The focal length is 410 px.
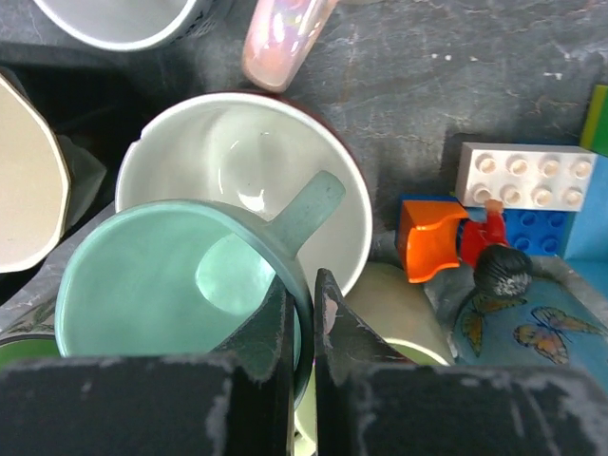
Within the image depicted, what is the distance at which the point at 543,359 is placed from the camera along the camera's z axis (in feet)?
0.641

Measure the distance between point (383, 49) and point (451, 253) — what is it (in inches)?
4.56

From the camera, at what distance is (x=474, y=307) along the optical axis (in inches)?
10.24

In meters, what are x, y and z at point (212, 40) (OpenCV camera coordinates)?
(-0.050, -0.102, 0.224)

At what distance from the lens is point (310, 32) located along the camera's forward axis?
0.437ft

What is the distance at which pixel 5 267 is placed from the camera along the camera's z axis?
157 mm

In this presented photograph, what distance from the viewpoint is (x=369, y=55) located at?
8.73 inches

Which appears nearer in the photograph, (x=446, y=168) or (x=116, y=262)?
(x=116, y=262)

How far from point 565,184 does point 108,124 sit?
22.7 cm

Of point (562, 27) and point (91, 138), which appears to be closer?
point (91, 138)

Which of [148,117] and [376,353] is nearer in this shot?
[376,353]

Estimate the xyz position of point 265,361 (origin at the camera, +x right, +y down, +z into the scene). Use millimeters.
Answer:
(-7, 24, 74)

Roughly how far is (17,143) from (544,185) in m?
0.236

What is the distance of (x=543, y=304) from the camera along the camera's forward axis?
229 mm

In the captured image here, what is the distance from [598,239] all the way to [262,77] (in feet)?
0.669

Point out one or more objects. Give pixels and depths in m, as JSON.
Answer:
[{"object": "pale green mug", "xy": [158, 285], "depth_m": 0.168}]

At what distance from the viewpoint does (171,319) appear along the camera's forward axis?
172mm

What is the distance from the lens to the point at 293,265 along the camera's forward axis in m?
0.120
